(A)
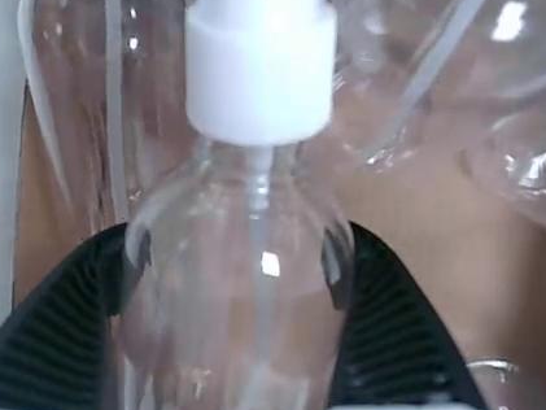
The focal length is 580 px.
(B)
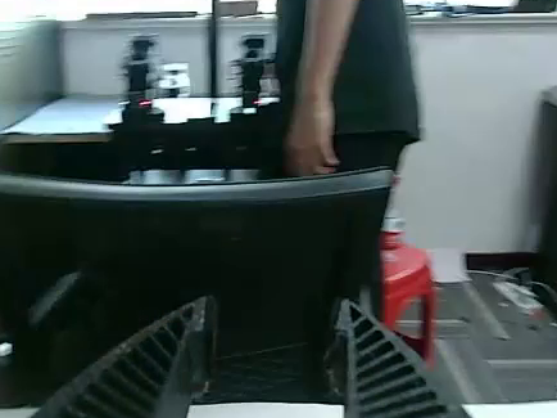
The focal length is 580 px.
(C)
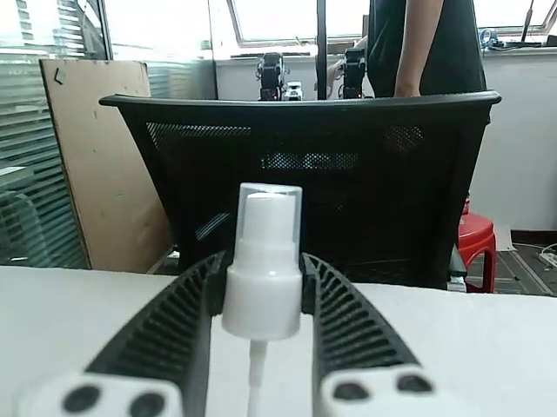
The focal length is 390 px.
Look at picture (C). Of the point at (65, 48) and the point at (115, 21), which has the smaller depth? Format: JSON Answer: {"estimate": "point at (65, 48)"}
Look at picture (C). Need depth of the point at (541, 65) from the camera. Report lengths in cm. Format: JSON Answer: {"estimate_cm": 186.5}
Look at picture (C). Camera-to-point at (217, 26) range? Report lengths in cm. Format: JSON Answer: {"estimate_cm": 185.8}
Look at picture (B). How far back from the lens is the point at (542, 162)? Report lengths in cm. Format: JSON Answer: {"estimate_cm": 229.8}
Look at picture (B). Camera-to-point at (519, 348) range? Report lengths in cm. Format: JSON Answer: {"estimate_cm": 189.7}
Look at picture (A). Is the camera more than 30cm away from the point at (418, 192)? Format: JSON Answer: {"estimate": false}
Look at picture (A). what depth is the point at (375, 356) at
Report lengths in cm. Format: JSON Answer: {"estimate_cm": 9.8}
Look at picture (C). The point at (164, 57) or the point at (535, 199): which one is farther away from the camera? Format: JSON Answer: {"estimate": "point at (535, 199)"}
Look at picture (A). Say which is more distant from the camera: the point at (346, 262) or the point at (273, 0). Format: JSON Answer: {"estimate": "point at (346, 262)"}
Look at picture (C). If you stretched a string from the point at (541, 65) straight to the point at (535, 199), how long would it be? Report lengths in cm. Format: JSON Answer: {"estimate_cm": 67.4}
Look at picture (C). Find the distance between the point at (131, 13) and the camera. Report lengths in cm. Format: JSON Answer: {"estimate_cm": 118.3}
